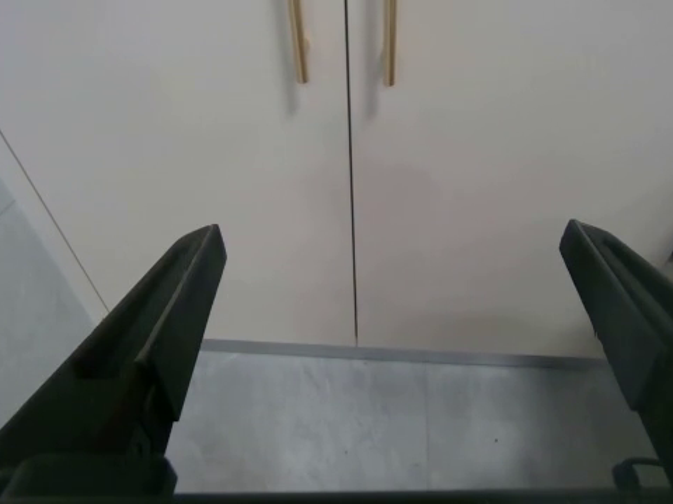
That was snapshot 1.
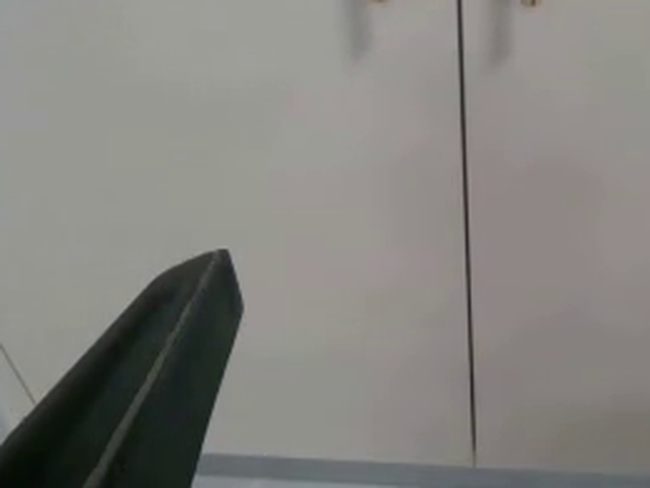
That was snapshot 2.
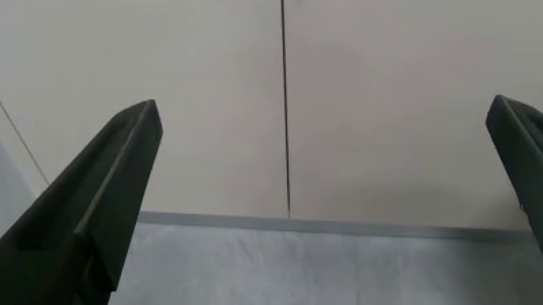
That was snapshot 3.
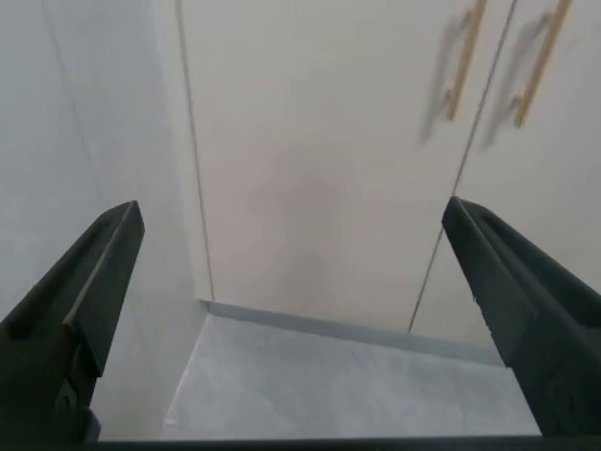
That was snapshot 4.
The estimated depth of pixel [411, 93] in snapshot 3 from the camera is 52.8 centimetres.
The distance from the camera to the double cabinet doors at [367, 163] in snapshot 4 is 60.6 centimetres.
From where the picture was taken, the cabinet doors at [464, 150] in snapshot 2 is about 50.9 centimetres away.
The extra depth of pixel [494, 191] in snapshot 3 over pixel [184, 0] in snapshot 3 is 16.9 centimetres.
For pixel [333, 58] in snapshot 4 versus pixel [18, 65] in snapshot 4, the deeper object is pixel [333, 58] in snapshot 4.
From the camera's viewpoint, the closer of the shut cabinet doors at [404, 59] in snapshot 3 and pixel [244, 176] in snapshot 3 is the shut cabinet doors at [404, 59] in snapshot 3.
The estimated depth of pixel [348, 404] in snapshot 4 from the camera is 80.0 centimetres.
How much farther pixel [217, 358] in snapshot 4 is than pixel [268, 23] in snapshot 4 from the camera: 34.2 centimetres.
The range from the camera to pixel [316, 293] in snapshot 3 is 75.9 centimetres.
